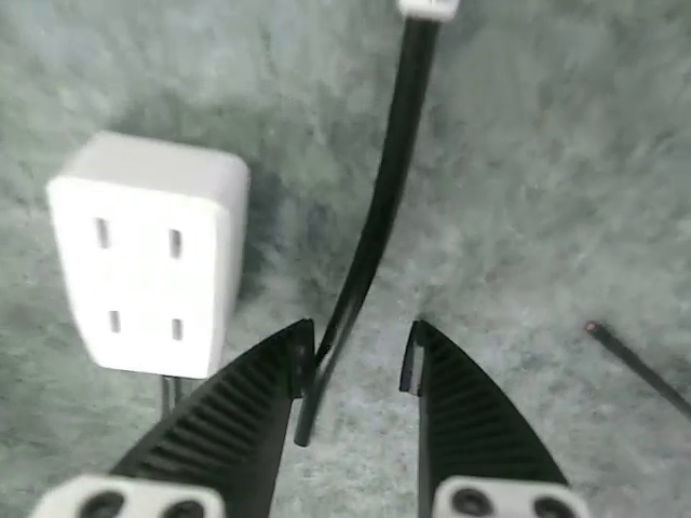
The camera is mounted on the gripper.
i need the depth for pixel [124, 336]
About 10.6 cm
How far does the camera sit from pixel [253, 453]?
About 8.7 cm
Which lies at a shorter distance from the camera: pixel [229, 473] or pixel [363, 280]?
Pixel [229, 473]
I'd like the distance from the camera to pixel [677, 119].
About 9.9 cm
